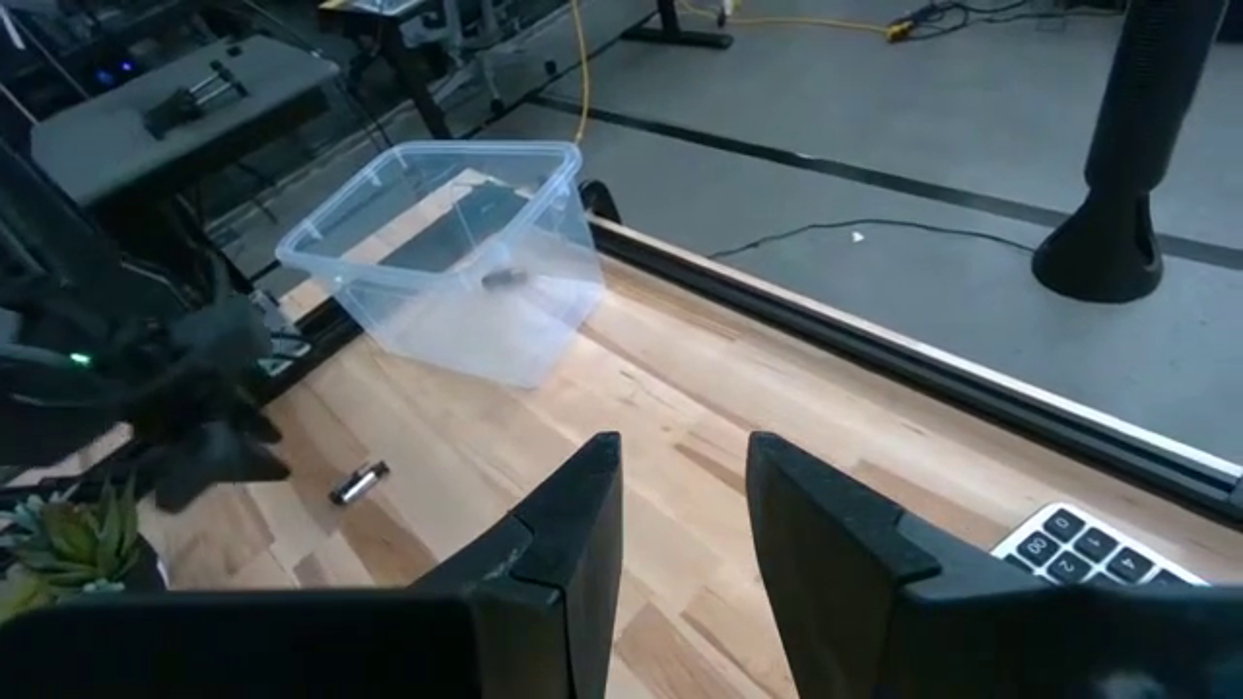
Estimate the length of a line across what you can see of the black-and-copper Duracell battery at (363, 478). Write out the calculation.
Physical span ~ 5.0 cm
Edges: (335, 502), (383, 463)
Apparent span = sqrt((383 - 335)**2 + (502 - 463)**2) = 62 px
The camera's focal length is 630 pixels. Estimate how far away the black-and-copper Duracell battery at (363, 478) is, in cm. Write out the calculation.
Distance from the camera = focal length * physical span / apparent span = 630 * 5.0 / 62 = 50.8 cm
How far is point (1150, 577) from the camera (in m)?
0.321
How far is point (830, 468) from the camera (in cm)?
8.9
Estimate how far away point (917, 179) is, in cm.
202.1
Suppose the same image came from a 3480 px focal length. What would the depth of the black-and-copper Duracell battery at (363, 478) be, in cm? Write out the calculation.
Distance from the camera = focal length * physical span / apparent span = 3480 * 5.0 / 62 = 280.6 cm
